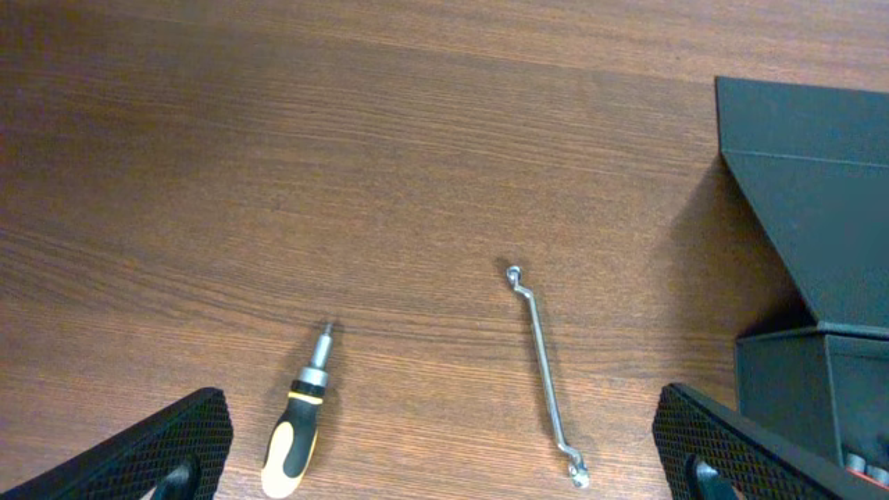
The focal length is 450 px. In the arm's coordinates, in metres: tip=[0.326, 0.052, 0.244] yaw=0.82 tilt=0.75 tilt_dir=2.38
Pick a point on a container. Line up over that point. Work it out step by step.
Container: pixel (811, 238)
Going straight down, the gripper lands at: (440, 394)
Gap right in the picture ~ 0.272 m
Gap up in the picture ~ 0.112 m
Picture right, in the arm's axes = (cos(yaw), sin(yaw)) = (cos(0.82), sin(0.82)) = (0.682, 0.731)
Picture up, in the arm's axes = (-sin(yaw), cos(yaw)) = (-0.731, 0.682)
Move = gap right * picture right + gap up * picture up = 0.272 * (0.682, 0.731) + 0.112 * (-0.731, 0.682) = (0.104, 0.275) m
New position = tip + move = (0.326, 0.052) + (0.104, 0.275) = (0.430, 0.327) m
Distance to move = sqrt(0.104**2 + 0.275**2) = 0.294 m
Lined up before moving (within 0.02 m)? 0.294 >= 0.02, so no
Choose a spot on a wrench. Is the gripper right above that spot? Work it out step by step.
Wrench: pixel (545, 375)
Going straight down, the gripper lands at: (440, 394)
Gap right in the picture ~ 0.078 m
Gap up in the picture ~ 0.014 m
Picture right, in the arm's axes = (cos(yaw), sin(yaw)) = (cos(0.82), sin(0.82)) = (0.682, 0.731)
Picture up, in the arm's axes = (-sin(yaw), cos(yaw)) = (-0.731, 0.682)
Move = gap right * picture right + gap up * picture up = 0.078 * (0.682, 0.731) + 0.014 * (-0.731, 0.682) = (0.043, 0.067) m
New position = tip + move = (0.326, 0.052) + (0.043, 0.067) = (0.369, 0.119) m
Distance to move = sqrt(0.043**2 + 0.067**2) = 0.080 m
Lined up (within 0.02 m)? 0.080 >= 0.02, so no
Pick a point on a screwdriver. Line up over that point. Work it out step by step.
Screwdriver: pixel (300, 425)
Going straight down, the gripper lands at: (440, 394)
Gap right in the picture ~ -0.094 m
Gap up in the picture ~ -0.021 m
Picture right, in the arm's axes = (cos(yaw), sin(yaw)) = (cos(0.82), sin(0.82)) = (0.682, 0.731)
Picture up, in the arm's axes = (-sin(yaw), cos(yaw)) = (-0.731, 0.682)
Move = gap right * picture right + gap up * picture up = -0.094 * (0.682, 0.731) + (-0.021) * (-0.731, 0.682) = (-0.049, -0.083) m
New position = tip + move = (0.326, 0.052) + (-0.049, -0.083) = (0.277, -0.031) m
Distance to move = sqrt((-0.049)**2 + (-0.083)**2) = 0.096 m
Lined up before moving (within 0.02 m)? 0.096 >= 0.02, so no
